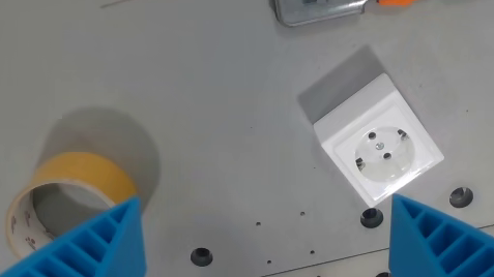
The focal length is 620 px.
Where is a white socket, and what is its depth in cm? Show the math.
Position in the image: (372, 136)
Edge pixels: (347, 100), (405, 183)
Size in pixels = sqrt((405 - 347)^2 + (183 - 100)^2) = 101 px
Actual size: about 7.2 cm
Distance from the camera = focal length * actual size / size in pixels = 620 * 7.2 / 101 = 44.2 cm
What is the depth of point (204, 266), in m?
0.515
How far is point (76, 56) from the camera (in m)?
0.438
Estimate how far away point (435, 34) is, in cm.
43.7
